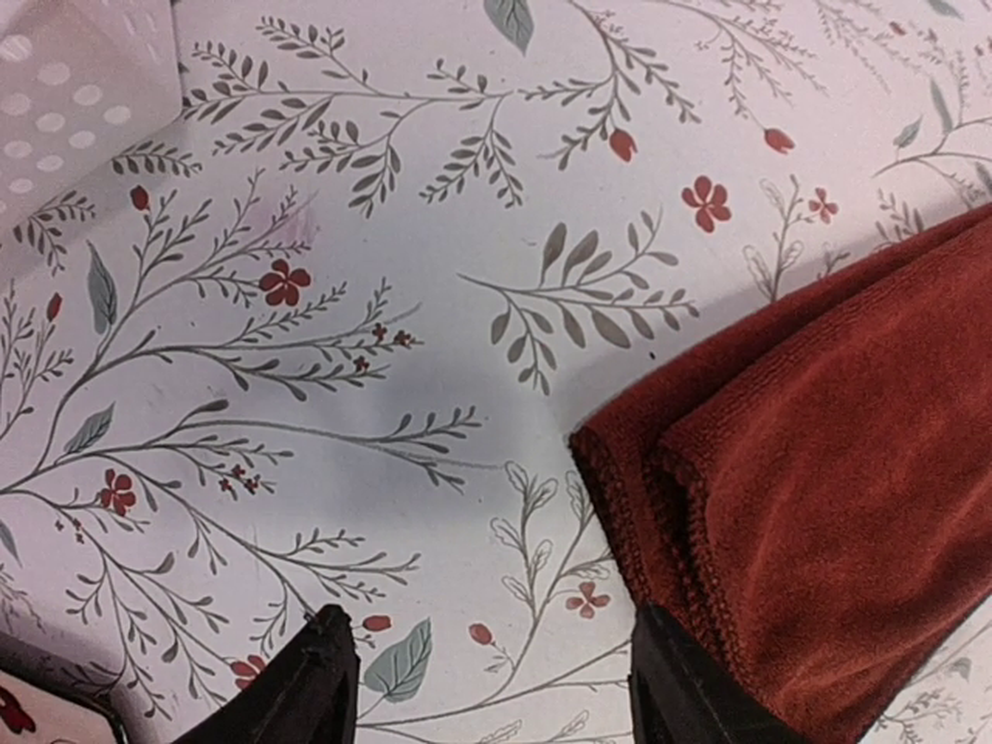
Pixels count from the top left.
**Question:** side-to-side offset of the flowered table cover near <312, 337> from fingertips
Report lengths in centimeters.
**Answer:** Left: 5.1 centimeters.

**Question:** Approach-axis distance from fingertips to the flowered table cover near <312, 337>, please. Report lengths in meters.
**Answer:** 0.070 meters.

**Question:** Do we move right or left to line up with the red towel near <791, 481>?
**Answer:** Right.

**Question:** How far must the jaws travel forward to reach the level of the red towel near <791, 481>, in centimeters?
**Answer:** 4.6 centimeters.

